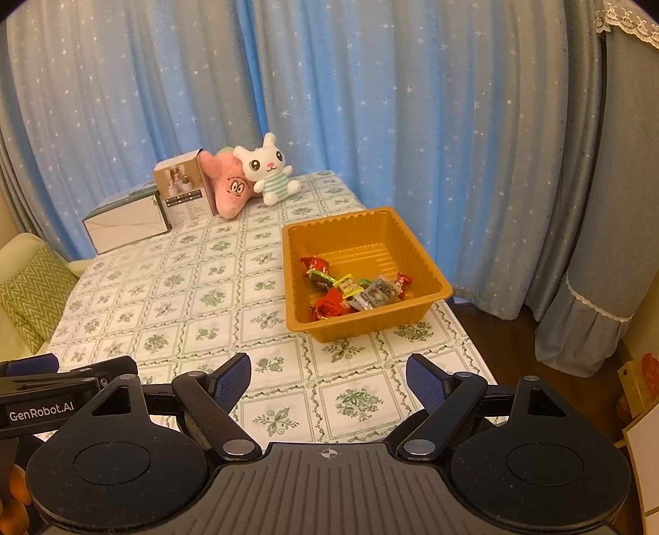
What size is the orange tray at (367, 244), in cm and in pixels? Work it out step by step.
Real size ≈ 21.4 cm
Edges: (285, 287), (431, 260)
Apparent size = √((431 - 285)² + (287 - 260)²) = 148 px
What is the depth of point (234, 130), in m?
0.860
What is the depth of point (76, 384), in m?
0.104
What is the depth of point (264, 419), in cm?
34.1
